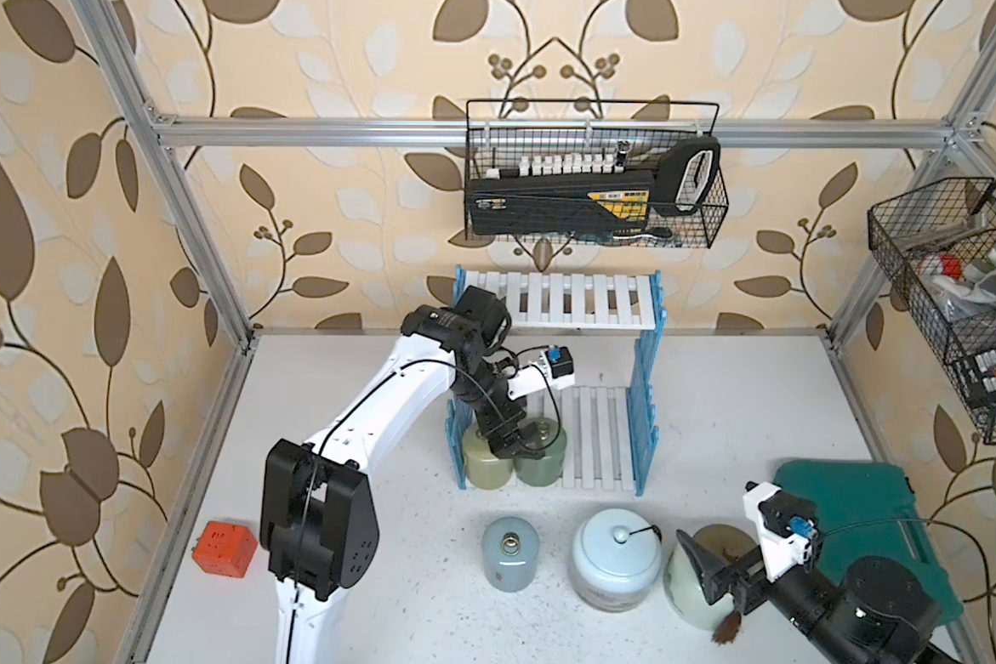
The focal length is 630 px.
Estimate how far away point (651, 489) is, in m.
1.010
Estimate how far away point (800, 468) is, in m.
0.988
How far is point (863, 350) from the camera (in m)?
1.203
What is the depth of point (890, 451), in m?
1.110
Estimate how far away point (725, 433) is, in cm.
107.9
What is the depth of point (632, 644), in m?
0.858
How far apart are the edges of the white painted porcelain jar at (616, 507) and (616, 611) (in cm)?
13.5
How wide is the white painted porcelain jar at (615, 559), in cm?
12.0
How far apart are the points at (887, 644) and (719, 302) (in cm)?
79.5
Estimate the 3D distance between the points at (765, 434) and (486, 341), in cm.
57.6
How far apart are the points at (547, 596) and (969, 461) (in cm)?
66.1
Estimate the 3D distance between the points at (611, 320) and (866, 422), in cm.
60.8
